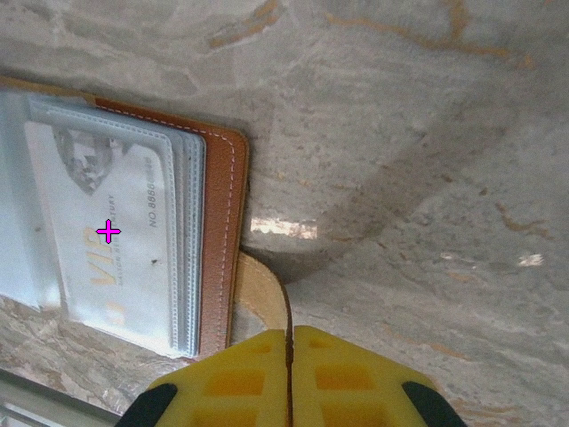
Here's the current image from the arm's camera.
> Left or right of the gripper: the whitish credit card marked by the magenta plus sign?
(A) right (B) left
(B) left
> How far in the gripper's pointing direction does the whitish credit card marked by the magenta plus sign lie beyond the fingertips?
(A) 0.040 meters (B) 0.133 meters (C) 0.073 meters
(A) 0.040 meters
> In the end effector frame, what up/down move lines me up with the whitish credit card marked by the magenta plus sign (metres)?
Up: 0.013 meters.
